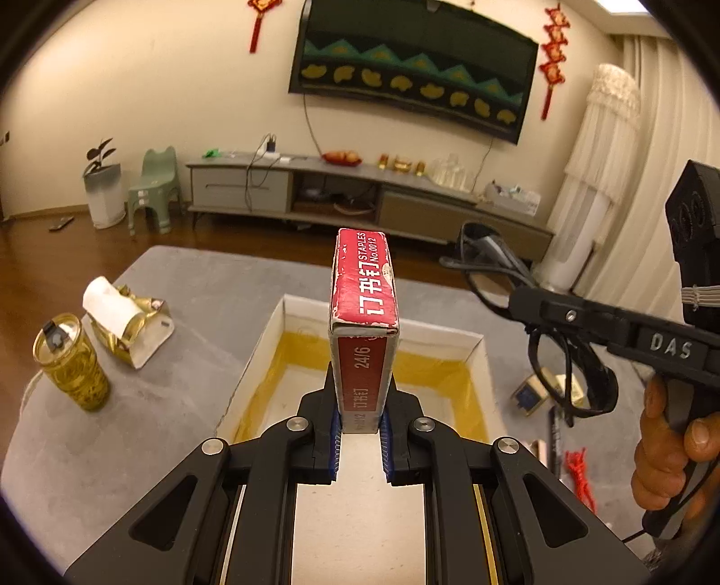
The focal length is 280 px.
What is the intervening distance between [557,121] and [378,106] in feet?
4.210

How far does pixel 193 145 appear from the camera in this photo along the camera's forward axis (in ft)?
4.564

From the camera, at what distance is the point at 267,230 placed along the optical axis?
1.601 metres

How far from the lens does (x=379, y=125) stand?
1.411 metres

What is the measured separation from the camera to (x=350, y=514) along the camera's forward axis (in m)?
0.212

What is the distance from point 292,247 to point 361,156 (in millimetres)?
698

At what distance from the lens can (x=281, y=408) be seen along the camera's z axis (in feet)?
0.974

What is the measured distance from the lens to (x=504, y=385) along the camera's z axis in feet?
1.232

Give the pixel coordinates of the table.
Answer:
(135, 450)

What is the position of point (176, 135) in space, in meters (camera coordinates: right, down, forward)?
(-1.204, -1.092, 1.327)

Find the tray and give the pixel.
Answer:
(270,342)

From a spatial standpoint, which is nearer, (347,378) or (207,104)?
(347,378)

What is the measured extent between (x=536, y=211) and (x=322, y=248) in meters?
1.587

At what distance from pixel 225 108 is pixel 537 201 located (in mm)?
2162

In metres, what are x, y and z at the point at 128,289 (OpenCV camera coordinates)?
(-0.373, -0.015, 0.340)

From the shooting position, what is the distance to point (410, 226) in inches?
56.72

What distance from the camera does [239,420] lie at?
192 mm

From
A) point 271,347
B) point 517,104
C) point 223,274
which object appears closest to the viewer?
point 271,347

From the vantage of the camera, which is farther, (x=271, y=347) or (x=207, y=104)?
(x=207, y=104)
